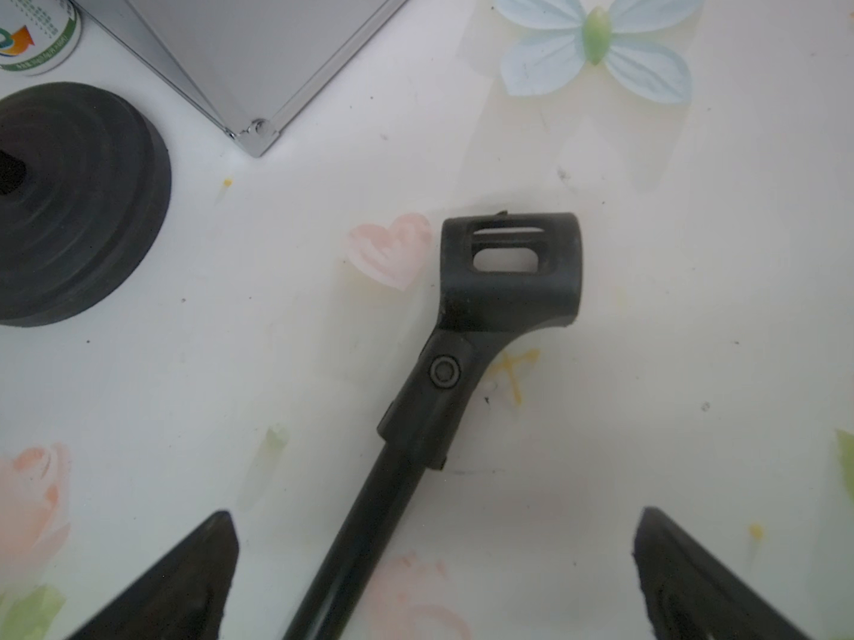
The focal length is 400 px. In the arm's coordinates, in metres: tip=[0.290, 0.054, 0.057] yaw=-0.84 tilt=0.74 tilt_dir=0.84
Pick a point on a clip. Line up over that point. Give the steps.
Clip: at (429, 420)
Going straight down, the gripper lands at: (451, 491)
Error right in the image ≈ -0.005 m
Error up in the image ≈ 0.022 m
Image right, in the arm's axes = (cos(yaw), sin(yaw)) = (cos(-0.84), sin(-0.84)) = (0.667, -0.745)
Image up, in the arm's axes = (-sin(yaw), cos(yaw)) = (0.745, 0.667)
Move = error right · image right + error up · image up = -0.005 · (0.667, -0.745) + 0.022 · (0.745, 0.667) = (0.013, 0.018) m
New position = tip + move = (0.290, 0.054) + (0.013, 0.018) = (0.303, 0.072) m
Distance to move = √(0.013² + 0.018²) = 0.022 m
Lined up to begin with (within 0.02 m)? 0.022 ≥ 0.02, so no
